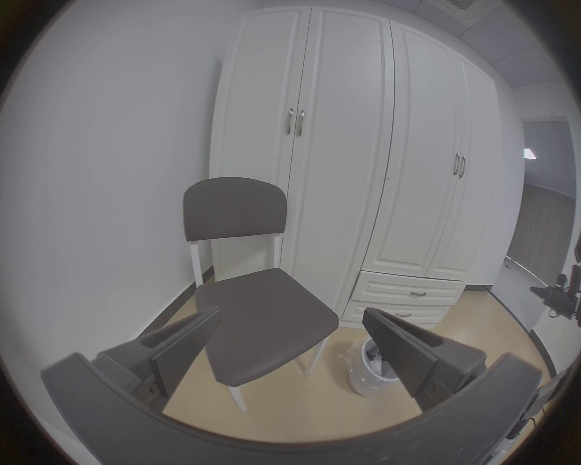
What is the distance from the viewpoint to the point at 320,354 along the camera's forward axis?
52.3 centimetres

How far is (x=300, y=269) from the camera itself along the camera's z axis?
77.6 cm

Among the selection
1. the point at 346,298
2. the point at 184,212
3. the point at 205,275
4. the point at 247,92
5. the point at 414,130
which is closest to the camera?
the point at 184,212

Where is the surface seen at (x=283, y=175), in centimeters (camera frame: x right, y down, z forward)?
(-2.8, -24.4, 63.8)

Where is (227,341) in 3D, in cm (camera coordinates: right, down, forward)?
(-15.5, 27.0, 32.6)

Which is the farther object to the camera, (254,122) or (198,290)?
(254,122)

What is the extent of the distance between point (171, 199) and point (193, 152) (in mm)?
313

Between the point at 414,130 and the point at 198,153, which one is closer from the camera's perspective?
the point at 414,130

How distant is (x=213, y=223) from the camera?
479 mm

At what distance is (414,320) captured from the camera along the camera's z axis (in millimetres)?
780

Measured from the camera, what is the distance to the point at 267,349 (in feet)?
1.073

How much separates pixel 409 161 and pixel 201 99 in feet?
3.825

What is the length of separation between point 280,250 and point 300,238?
116 mm

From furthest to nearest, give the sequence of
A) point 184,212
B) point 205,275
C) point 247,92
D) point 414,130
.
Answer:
point 205,275 > point 247,92 > point 414,130 > point 184,212

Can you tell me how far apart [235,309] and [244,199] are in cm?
36.1

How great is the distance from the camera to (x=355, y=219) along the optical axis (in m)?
0.651

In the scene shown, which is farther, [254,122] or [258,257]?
[258,257]

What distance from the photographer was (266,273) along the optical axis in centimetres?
64.1

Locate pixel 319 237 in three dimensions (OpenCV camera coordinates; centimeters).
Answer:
(13.2, 2.0, 70.5)

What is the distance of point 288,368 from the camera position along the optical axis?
0.611 meters

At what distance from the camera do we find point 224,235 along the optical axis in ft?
1.688

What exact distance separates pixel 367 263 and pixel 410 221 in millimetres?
284

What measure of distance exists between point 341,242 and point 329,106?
0.584 metres
